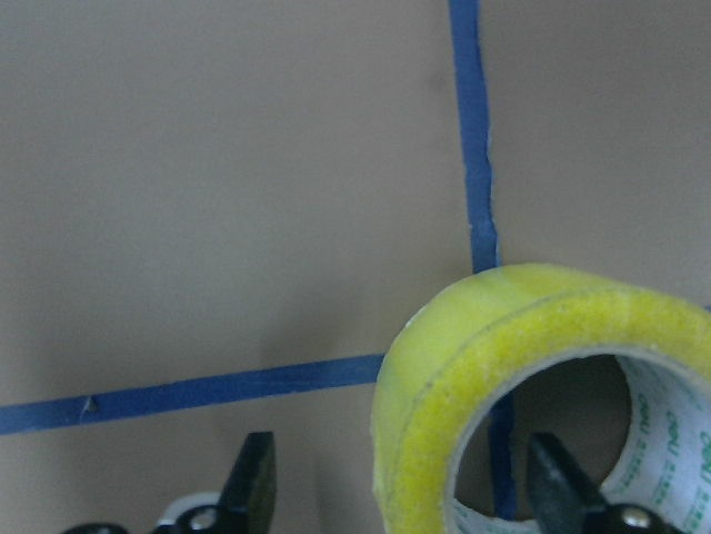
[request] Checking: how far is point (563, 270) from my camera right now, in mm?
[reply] Close to 168 millimeters.
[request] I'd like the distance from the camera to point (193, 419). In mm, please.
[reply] Somewhere near 179 millimeters.
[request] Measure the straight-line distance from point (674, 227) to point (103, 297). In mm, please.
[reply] roughly 196 millimeters
